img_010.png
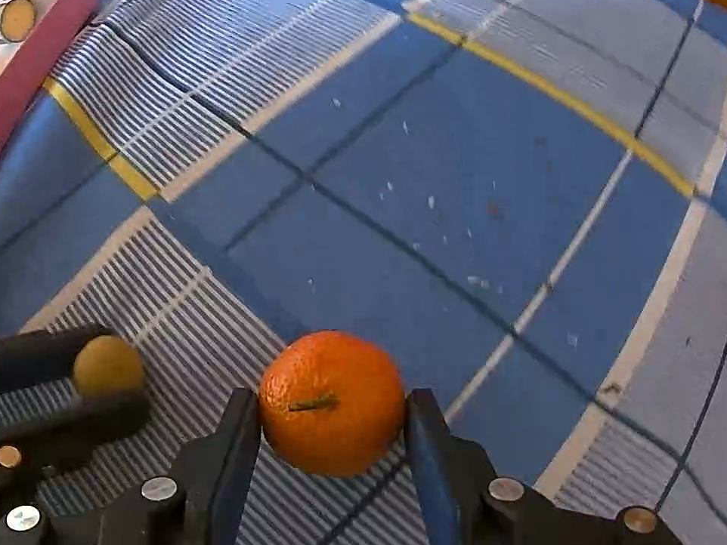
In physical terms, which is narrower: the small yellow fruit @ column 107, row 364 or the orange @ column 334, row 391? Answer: the small yellow fruit
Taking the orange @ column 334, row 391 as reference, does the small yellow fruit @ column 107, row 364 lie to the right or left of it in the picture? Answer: left
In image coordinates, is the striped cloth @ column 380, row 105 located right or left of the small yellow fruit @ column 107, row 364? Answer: right
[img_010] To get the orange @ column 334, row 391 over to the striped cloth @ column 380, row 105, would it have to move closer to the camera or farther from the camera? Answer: farther
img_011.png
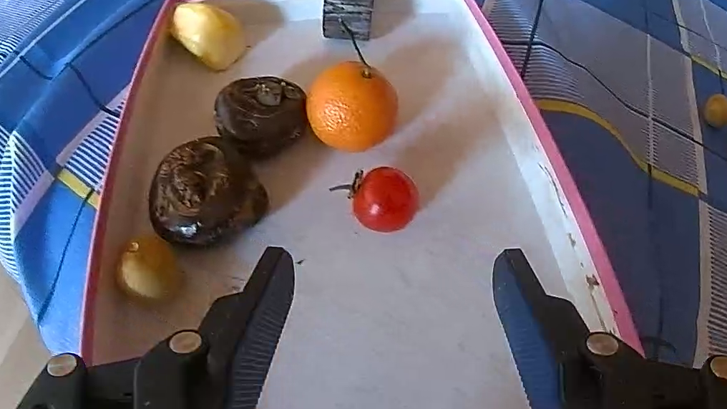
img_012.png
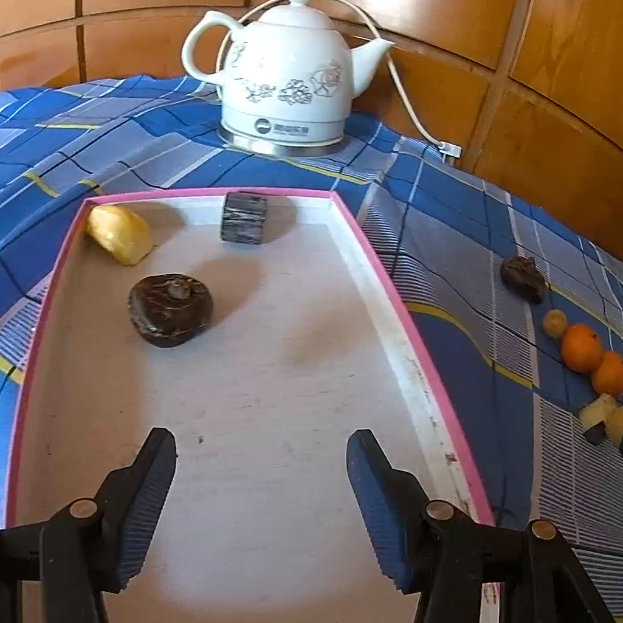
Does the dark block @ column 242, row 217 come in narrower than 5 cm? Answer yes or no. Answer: yes
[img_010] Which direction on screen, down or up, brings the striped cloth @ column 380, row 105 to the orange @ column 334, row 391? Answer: down
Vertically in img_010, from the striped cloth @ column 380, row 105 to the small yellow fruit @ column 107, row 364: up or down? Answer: down
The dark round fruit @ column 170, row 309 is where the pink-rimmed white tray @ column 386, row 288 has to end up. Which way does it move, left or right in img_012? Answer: left
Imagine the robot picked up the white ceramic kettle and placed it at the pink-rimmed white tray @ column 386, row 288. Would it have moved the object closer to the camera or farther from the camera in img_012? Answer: closer
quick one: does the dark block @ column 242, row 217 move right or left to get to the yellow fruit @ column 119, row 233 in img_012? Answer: left
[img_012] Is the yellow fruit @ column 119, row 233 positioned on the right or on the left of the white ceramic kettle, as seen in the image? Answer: left
